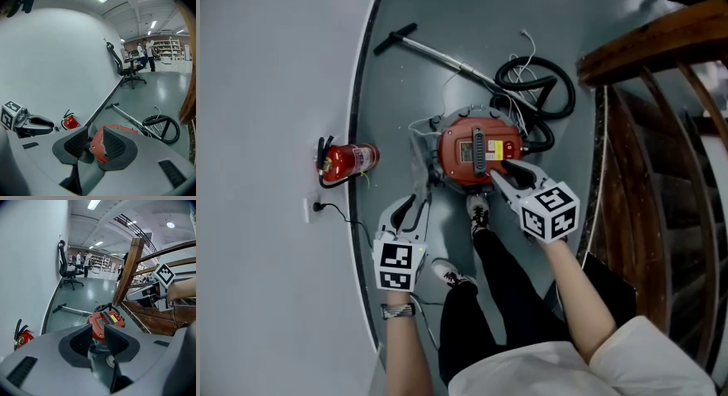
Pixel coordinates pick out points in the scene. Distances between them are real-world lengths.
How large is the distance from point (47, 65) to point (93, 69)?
63.7cm

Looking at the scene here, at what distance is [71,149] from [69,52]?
0.88m

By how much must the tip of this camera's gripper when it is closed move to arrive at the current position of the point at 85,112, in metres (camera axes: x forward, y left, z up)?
(0.704, 0.166, -0.155)

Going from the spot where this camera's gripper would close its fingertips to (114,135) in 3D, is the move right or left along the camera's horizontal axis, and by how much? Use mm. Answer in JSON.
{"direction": "right", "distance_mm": 38}

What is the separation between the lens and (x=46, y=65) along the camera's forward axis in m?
0.41

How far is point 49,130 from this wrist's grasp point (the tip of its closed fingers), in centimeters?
16.7

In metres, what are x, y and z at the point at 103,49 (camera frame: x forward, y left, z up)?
(1.039, -0.141, 1.061)

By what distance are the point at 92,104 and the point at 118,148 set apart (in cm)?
83.7

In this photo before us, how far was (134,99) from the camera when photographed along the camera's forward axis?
96.9 cm

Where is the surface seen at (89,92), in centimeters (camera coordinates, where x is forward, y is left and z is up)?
(84.5, 12.1, 8.8)

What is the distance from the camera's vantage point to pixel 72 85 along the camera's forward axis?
64.2cm

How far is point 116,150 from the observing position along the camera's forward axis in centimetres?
6.9

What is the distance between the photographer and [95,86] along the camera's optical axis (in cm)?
92.1

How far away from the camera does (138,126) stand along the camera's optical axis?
0.55 metres

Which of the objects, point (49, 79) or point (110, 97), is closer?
point (49, 79)

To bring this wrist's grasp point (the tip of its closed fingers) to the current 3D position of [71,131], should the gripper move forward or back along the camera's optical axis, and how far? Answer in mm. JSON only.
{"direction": "back", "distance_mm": 23}

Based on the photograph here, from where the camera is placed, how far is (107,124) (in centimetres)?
76.9

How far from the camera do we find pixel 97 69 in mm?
932

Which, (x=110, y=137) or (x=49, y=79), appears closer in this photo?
(x=110, y=137)

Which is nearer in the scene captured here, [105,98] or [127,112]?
[127,112]

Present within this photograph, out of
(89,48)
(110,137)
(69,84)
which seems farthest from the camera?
(89,48)

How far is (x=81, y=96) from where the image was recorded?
0.75 m

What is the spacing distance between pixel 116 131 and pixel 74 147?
6.9cm

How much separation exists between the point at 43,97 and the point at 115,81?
4.824ft

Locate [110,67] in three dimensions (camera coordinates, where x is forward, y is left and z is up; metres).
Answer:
(1.239, -0.302, 0.704)

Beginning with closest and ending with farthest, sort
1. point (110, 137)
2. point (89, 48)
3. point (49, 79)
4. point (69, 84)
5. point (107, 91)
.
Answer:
point (110, 137) < point (49, 79) < point (69, 84) < point (89, 48) < point (107, 91)

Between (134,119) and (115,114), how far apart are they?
0.29 metres
